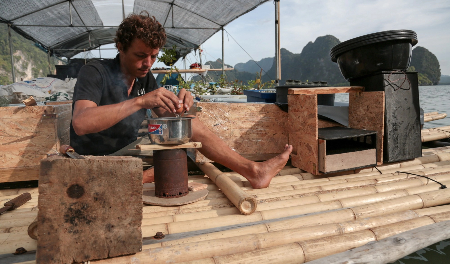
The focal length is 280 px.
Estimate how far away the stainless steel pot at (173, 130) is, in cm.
195.7
